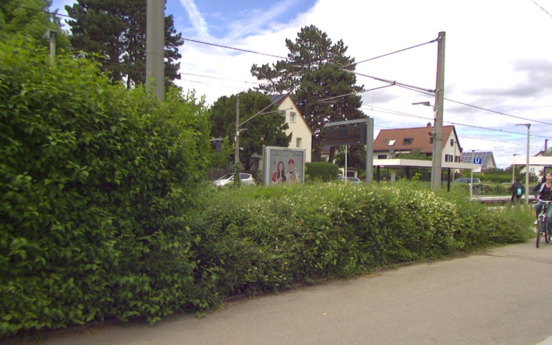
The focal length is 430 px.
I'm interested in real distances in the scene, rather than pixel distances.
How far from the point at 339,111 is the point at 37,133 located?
52.9 meters

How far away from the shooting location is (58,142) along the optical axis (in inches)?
141

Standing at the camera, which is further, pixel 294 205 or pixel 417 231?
pixel 417 231

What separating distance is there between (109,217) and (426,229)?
6223mm

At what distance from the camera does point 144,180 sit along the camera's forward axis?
4.36 m

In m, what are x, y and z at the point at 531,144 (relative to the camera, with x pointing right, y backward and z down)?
(12.06, -20.93, -1.28)

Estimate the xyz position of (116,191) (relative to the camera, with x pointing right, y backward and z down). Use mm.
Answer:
(-1559, -4113, 185)

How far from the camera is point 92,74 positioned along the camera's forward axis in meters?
4.24

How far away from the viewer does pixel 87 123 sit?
381cm

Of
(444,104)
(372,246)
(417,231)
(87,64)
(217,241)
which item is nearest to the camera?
(87,64)

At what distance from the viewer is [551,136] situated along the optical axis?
50.8 metres

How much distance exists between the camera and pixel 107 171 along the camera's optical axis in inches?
161

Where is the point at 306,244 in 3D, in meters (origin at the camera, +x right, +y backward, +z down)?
(0.43, -6.04, 0.97)

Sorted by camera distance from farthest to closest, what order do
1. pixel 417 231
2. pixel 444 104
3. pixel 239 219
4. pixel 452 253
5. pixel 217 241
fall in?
pixel 444 104, pixel 452 253, pixel 417 231, pixel 239 219, pixel 217 241

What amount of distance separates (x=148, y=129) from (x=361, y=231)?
4134 mm

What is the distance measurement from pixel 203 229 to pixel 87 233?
2037 mm

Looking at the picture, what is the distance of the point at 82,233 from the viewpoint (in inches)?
152

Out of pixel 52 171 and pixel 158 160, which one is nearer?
pixel 52 171

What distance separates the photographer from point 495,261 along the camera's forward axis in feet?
27.2

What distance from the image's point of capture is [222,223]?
588 cm

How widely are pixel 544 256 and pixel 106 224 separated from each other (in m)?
8.78

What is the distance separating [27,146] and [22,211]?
1.76 feet

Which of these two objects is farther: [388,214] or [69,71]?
[388,214]
